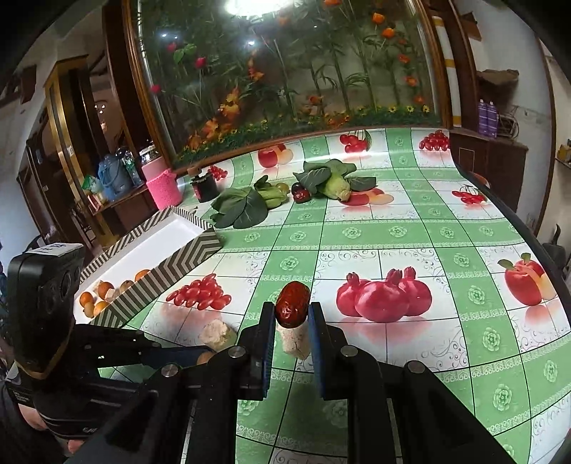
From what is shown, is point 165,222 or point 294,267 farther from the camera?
point 165,222

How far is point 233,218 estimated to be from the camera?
351mm

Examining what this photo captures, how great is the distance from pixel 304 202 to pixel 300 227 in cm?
8.1

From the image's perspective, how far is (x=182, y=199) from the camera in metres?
0.566

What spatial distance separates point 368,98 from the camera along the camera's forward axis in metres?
0.949

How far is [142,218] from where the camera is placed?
1374 mm

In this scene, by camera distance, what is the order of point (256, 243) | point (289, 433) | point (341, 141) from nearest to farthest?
point (289, 433)
point (256, 243)
point (341, 141)

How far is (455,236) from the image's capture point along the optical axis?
212 mm

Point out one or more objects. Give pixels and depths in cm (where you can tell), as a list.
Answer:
- wrinkled dark-red date (292,303): 11.7 cm
- pale beige chunk (294,341)

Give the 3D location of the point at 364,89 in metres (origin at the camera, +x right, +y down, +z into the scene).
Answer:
(0.434, -0.920, 0.919)

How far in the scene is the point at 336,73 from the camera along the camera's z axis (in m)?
0.887

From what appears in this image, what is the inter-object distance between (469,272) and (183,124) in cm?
158.3

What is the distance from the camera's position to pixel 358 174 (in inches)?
15.87

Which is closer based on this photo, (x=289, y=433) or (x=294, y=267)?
(x=289, y=433)

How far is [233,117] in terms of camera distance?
3.554 ft

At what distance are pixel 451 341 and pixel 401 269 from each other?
0.091 metres

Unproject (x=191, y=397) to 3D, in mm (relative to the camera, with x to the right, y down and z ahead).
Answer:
(-35, 52, 62)

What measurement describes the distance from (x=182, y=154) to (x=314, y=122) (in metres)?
0.897
